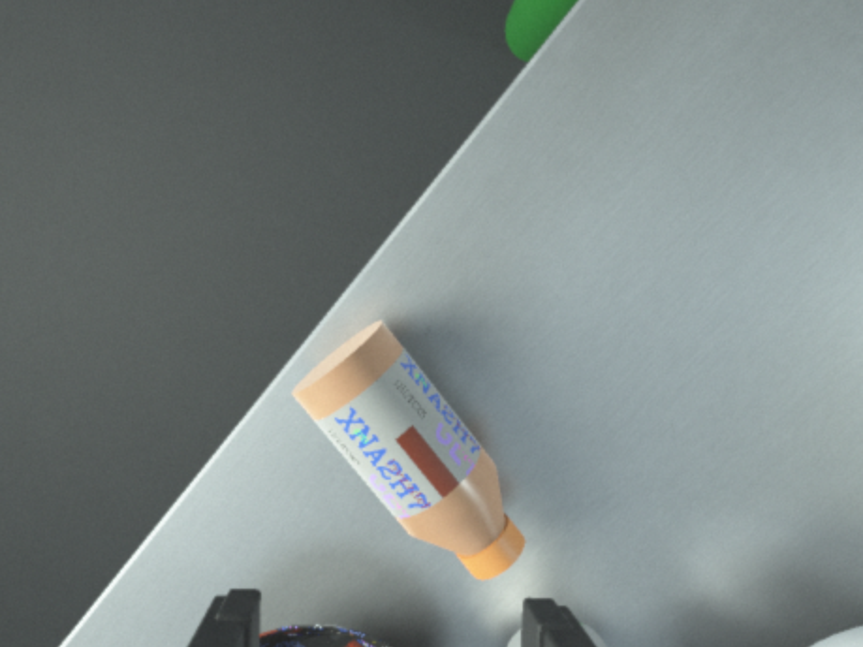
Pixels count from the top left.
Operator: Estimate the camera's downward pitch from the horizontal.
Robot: 78 deg
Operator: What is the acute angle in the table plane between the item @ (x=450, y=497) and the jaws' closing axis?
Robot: 49 deg
